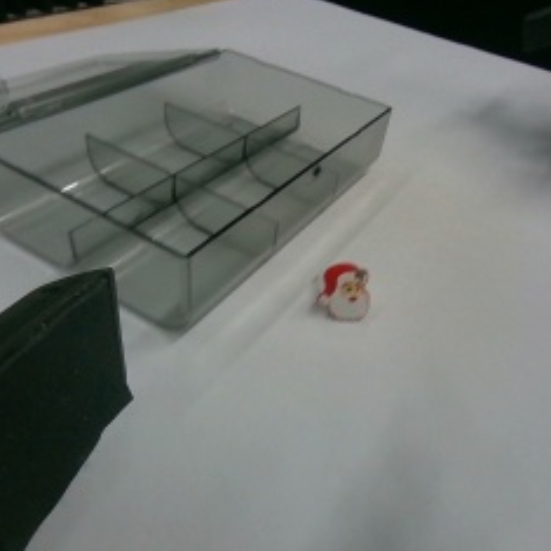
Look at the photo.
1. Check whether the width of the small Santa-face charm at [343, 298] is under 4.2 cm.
Yes.
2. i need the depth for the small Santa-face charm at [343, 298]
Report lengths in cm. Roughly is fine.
About 22 cm from the camera.
